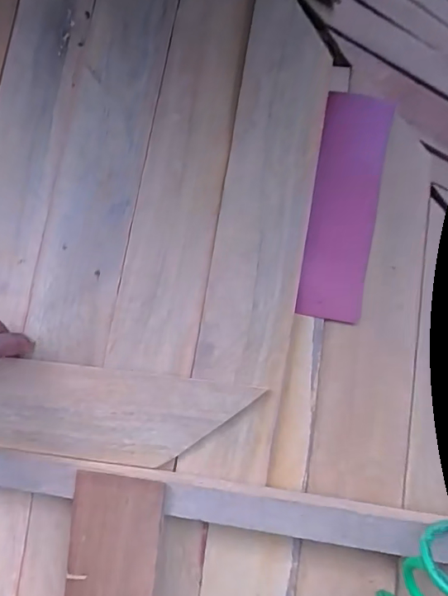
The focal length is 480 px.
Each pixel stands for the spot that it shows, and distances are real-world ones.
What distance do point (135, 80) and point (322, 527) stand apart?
425 mm

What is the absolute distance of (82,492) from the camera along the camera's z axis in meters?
0.40

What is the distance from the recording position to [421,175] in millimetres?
436

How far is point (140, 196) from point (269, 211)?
12.0 centimetres

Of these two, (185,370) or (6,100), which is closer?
(185,370)

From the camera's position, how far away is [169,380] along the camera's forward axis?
0.42 m

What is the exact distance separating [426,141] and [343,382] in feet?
0.80

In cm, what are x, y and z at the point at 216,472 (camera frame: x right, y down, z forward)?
(-0.7, 15.2, 41.6)

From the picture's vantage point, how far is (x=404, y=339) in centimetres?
41.8

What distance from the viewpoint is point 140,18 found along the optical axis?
0.46 m

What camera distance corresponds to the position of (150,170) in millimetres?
442

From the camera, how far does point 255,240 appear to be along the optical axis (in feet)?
1.40

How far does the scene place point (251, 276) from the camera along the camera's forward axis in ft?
1.39

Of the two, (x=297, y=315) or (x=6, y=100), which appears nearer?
(x=297, y=315)

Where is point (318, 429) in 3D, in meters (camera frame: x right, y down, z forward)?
(0.083, 0.115, 0.419)

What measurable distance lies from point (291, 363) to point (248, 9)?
0.34 meters

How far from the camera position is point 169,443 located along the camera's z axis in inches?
16.39

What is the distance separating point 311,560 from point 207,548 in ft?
0.29

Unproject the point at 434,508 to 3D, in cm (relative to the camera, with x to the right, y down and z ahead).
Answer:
(17.1, 17.1, 38.9)

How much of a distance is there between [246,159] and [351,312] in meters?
0.17

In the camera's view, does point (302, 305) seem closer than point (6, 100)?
Yes
